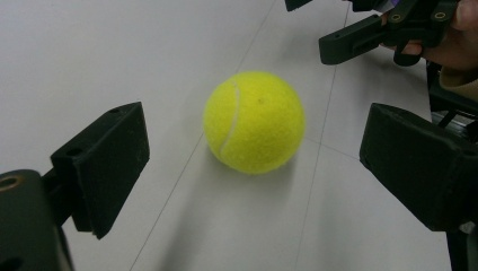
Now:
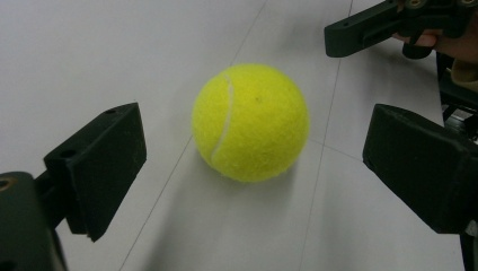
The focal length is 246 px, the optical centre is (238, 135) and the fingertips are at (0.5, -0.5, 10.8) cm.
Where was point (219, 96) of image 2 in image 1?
[227, 98]
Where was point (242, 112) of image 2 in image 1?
[247, 111]
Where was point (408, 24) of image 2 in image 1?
[391, 35]
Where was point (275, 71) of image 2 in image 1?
[275, 77]
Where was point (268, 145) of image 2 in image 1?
[269, 139]
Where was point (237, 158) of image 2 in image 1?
[243, 151]
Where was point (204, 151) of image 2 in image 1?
[214, 146]
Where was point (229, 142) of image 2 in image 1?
[236, 137]
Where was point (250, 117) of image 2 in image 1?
[254, 115]
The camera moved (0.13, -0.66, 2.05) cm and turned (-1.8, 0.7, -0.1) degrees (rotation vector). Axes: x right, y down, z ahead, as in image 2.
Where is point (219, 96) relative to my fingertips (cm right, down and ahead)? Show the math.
In image 1: (227, 98)
Lens distortion: small
Corrected for the turn = (227, 98) rotated by (1.8, -0.7, 0.1) degrees = (224, 90)
Parallax in y = 90 - 96 = -6 px, too small to triangulate
Estimated depth ≈ 11.7 cm
Right of the camera = (x - centre x) · depth / focal length = (219 - 238) · 11.7 / 246 = -0.9 cm
Down from the camera = (y - centre y) · depth / focal length = (96 - 135) · 11.7 / 246 = -1.9 cm
From the fingertips = (right, down, depth) - fingertips = (-0.9, -1.9, 11.7) - (0.5, -0.5, 10.8) = (-1.4, -1.4, 0.9) cm
Would the fingertips close on that exact spot? maybe
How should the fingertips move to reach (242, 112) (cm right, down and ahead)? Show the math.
In image 1: (247, 111)
Lens distortion: small
Corrected for the turn = (247, 111) rotated by (1.8, -0.7, 0.1) degrees = (244, 103)
Parallax in y = 103 - 112 = -9 px, too small to triangulate
Estimated depth ≈ 11.1 cm
Right of the camera = (x - centre x) · depth / focal length = (242 - 238) · 11.1 / 246 = 0.2 cm
Down from the camera = (y - centre y) · depth / focal length = (112 - 135) · 11.1 / 246 = -1.0 cm
From the fingertips = (right, down, depth) - fingertips = (0.2, -1.0, 11.1) - (0.5, -0.5, 10.8) = (-0.3, -0.5, 0.3) cm
Would the fingertips close on that exact spot? yes
